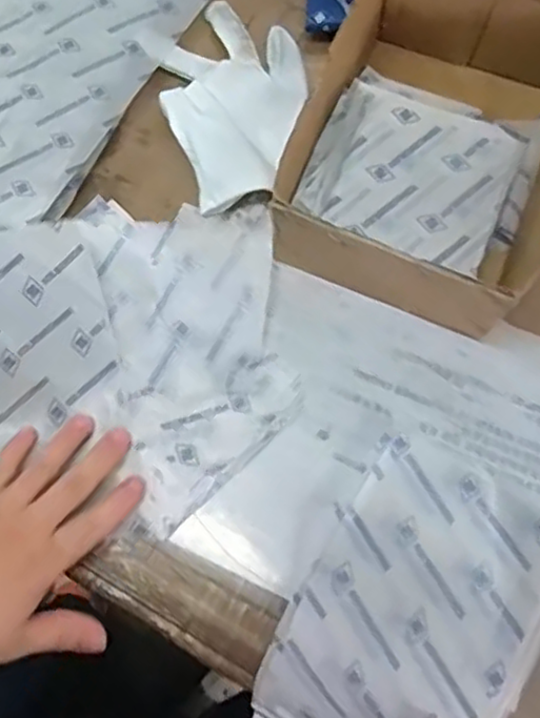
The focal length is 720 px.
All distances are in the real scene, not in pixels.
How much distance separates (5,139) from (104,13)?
127 mm

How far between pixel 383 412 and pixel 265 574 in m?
0.121

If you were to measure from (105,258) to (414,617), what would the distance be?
11.25 inches

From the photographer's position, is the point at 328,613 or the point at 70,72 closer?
the point at 328,613

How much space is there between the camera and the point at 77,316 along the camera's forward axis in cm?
45.1

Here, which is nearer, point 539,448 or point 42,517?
point 42,517

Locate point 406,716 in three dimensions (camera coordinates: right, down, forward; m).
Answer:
(0.070, 0.185, 0.419)

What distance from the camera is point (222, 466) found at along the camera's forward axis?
1.514 feet

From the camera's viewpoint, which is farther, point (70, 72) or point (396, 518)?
point (70, 72)

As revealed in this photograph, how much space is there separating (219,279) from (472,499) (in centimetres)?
20.3

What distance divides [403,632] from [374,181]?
0.266 m

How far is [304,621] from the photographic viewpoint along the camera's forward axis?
429 millimetres

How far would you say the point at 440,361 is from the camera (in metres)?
0.482

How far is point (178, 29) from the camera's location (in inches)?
20.78

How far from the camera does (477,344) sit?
486 mm

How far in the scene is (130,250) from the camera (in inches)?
18.83

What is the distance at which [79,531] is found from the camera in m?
0.430

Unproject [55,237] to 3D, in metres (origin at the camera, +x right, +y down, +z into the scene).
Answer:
(-0.134, -0.076, 0.436)

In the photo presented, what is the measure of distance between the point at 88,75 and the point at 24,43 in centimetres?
6.1

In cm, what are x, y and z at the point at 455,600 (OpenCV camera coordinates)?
(10.2, 13.3, 44.2)

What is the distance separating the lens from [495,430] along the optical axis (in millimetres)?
472
